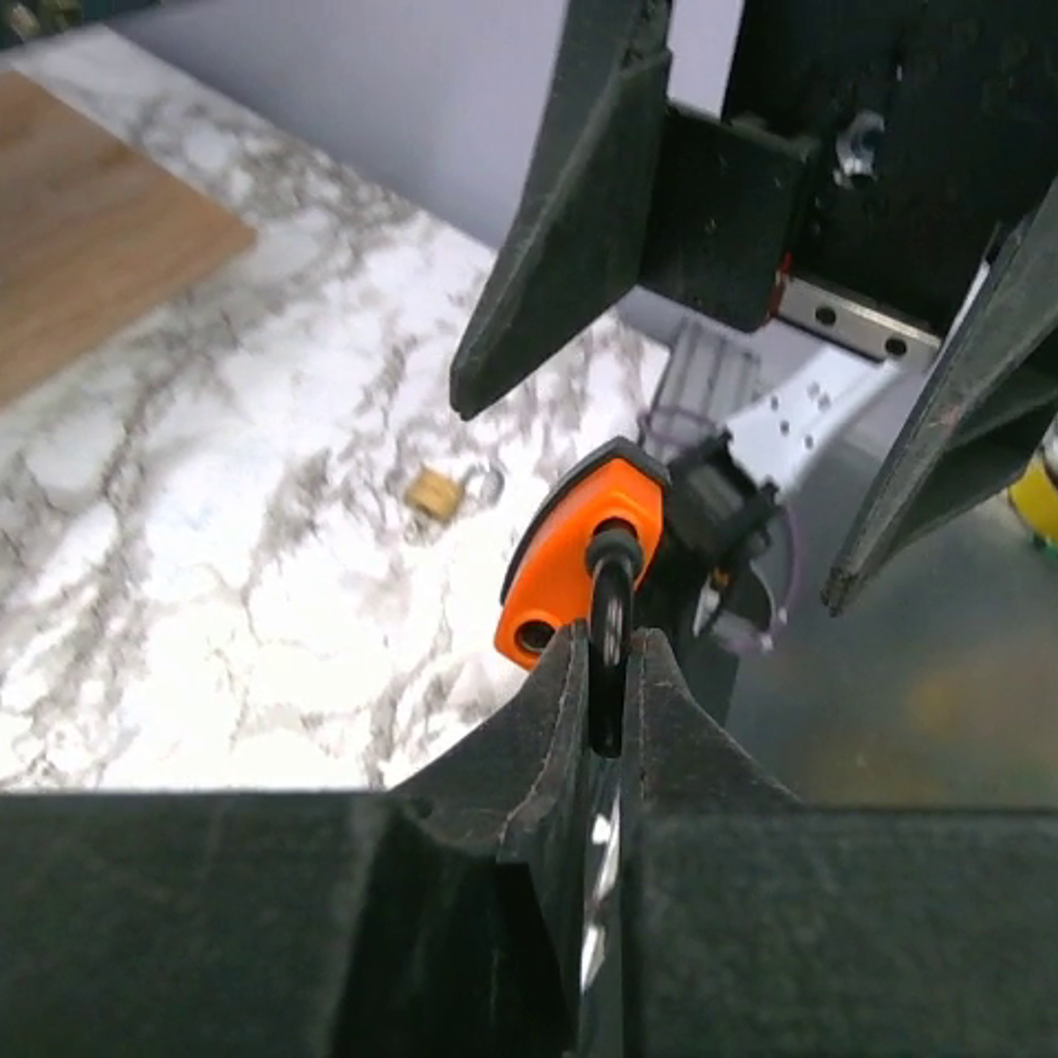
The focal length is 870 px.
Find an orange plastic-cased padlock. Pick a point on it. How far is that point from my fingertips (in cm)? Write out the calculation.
Where the fingertips would meet: pixel (614, 648), depth ≈ 14.9 cm
Orange plastic-cased padlock: pixel (618, 483), depth ≈ 17.5 cm
Forward = object depth - fingertip depth = 17.5 - 14.9 = 2.6 cm
Right of the fingertips ≈ 0.0 cm
Down from the fingertips ≈ -3.0 cm
Straight-line distance = √(forward² + right² + down²) = √(2.6² + 0.0² + (-3.0)²) = 4.0 cm
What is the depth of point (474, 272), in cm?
78.9
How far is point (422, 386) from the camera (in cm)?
69.1
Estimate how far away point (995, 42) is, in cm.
17.0
